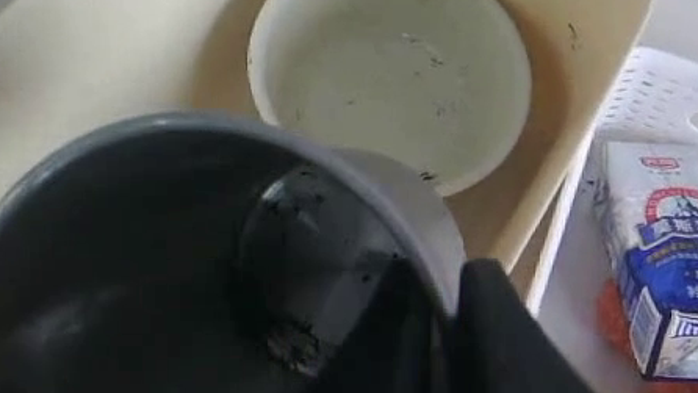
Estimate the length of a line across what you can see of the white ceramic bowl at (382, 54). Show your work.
True span ≈ 12.4 cm
Edges: (265, 3), (526, 113)
Span in the image = √((526 - 265)² + (113 - 3)²) = 283 px
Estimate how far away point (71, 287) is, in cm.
13.1
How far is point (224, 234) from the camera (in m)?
0.161
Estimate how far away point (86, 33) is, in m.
0.280
